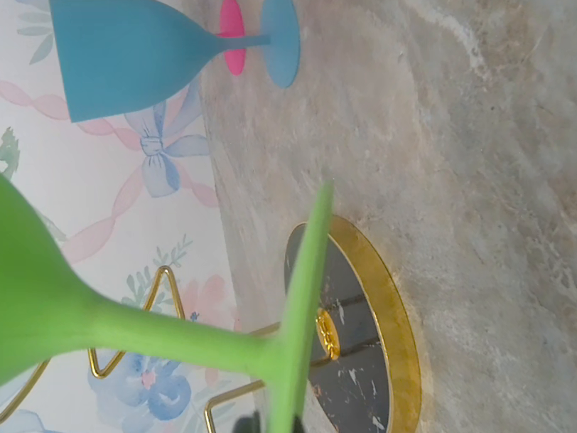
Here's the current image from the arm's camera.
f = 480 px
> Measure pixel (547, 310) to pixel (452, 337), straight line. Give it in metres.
Just about 0.067 m.
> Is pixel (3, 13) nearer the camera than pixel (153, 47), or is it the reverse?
Pixel (153, 47) is nearer the lens.
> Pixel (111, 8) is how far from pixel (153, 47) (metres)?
Roughly 0.035 m in a straight line.
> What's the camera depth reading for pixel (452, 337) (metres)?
The depth is 0.260 m.
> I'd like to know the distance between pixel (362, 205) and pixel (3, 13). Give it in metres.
About 0.567 m, straight-line.
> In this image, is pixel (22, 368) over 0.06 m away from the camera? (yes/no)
Yes.
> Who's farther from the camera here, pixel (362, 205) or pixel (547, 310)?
Probably pixel (362, 205).
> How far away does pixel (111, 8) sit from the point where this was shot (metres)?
0.294 m.
